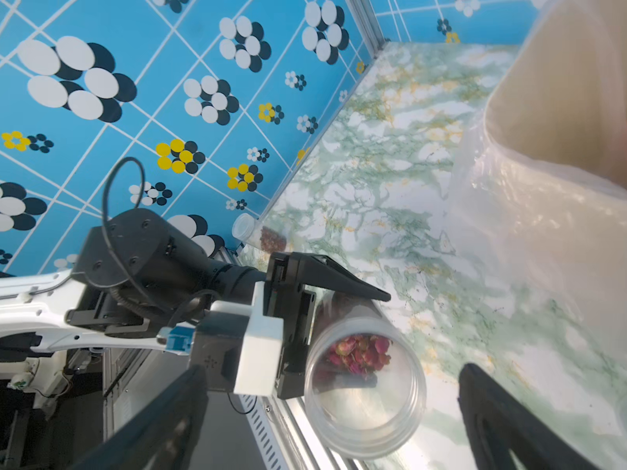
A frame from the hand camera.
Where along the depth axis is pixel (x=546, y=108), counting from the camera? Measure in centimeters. 20.9cm.
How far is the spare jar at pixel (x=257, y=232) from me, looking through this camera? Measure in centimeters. 62.8cm.
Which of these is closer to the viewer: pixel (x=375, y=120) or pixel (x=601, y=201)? Pixel (x=601, y=201).
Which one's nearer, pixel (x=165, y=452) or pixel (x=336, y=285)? Pixel (x=165, y=452).
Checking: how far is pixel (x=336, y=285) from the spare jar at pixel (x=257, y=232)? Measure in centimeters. 44.7cm.
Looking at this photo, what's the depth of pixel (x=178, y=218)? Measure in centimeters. 69.0cm.
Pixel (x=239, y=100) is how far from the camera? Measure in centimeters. 63.4cm.
